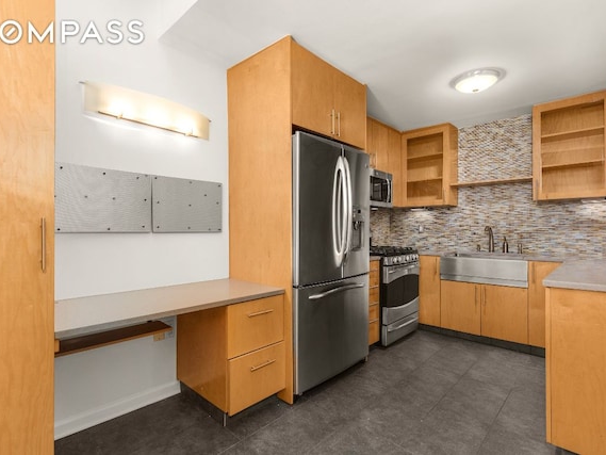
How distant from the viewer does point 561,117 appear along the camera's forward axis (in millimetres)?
3514

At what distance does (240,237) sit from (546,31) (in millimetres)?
2581

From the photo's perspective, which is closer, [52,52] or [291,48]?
[52,52]

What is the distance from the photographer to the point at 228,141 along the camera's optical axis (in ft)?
8.57

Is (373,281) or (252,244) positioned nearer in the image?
(252,244)

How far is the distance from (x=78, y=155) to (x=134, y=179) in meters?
0.33

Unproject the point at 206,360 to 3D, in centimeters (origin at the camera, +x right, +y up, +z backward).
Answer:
(-64, -88, -204)

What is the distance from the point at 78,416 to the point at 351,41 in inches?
118

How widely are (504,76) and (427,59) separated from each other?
0.84 m

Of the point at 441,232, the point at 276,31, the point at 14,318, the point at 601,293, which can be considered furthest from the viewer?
the point at 441,232

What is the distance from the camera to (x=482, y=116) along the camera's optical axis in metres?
3.80

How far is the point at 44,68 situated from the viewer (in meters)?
1.15

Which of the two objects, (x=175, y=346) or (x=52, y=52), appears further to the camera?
(x=175, y=346)

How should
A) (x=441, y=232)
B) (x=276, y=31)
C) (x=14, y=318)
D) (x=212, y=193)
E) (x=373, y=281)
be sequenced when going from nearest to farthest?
(x=14, y=318), (x=276, y=31), (x=212, y=193), (x=373, y=281), (x=441, y=232)

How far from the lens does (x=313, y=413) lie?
2078mm

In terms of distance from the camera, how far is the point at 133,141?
81.5 inches

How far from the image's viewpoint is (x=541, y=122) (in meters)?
3.57

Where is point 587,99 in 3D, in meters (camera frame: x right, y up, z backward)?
(2.79, 1.25, -3.17)

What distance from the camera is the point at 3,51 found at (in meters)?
1.06

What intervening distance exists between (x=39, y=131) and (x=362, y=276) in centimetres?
236

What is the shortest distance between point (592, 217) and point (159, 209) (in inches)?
165

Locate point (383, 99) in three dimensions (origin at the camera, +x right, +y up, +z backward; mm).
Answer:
(832, 1321, -3270)

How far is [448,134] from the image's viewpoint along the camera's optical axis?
13.3 ft
